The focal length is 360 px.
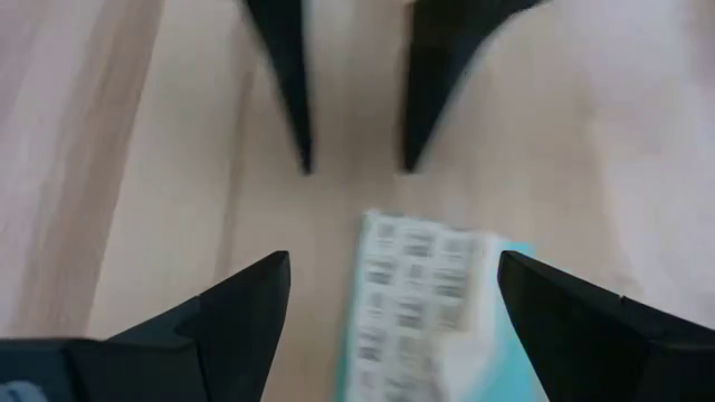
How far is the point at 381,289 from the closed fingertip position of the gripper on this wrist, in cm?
4.7

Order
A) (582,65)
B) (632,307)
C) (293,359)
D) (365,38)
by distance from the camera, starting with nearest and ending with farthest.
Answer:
(632,307) → (293,359) → (365,38) → (582,65)

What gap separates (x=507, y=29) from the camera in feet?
0.716

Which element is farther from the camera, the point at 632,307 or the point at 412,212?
the point at 412,212

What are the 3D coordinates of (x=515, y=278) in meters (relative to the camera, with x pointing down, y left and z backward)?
(0.020, -0.042, -0.097)

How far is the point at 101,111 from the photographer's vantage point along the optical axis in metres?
0.153

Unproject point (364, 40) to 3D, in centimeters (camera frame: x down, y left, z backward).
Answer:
(-8.7, -0.3, -19.4)

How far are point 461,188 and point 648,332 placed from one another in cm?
12.0

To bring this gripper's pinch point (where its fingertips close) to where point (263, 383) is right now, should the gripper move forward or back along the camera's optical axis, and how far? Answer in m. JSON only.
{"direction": "back", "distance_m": 0.023}

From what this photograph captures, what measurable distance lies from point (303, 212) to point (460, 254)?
7.1 cm

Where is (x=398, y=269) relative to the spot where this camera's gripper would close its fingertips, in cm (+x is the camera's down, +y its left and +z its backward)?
(1.0, -0.6, -4.7)

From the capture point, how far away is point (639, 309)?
0.068m

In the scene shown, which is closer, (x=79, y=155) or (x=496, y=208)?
(x=79, y=155)

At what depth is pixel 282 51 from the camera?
0.379 feet

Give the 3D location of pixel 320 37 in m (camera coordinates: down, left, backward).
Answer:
(-0.087, 0.021, -0.189)

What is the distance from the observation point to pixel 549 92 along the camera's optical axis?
208mm

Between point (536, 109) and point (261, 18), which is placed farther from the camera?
point (536, 109)

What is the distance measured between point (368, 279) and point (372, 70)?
4.24 inches

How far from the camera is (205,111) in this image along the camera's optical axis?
16.3 centimetres

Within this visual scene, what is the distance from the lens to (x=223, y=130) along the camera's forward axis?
16.2 cm

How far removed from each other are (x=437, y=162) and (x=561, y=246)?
0.074 meters

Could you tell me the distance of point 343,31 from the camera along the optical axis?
19.3cm

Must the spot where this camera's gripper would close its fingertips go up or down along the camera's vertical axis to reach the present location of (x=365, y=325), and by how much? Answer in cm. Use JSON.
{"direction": "down", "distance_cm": 3.1}

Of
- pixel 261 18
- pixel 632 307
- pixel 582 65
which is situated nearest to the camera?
pixel 632 307

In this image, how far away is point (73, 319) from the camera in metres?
0.128

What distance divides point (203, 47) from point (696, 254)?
10.87 inches

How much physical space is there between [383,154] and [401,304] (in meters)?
0.070
